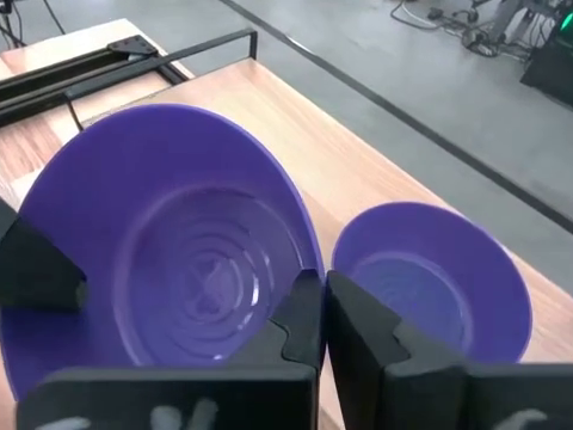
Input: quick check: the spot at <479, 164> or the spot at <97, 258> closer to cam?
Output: The spot at <97, 258>
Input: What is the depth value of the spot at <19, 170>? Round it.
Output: 0.5 m
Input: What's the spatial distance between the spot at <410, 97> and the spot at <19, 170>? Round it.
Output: 2.2 m
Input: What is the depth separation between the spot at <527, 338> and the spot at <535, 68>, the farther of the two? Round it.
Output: 2.2 m
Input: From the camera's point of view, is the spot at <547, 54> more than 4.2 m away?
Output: No
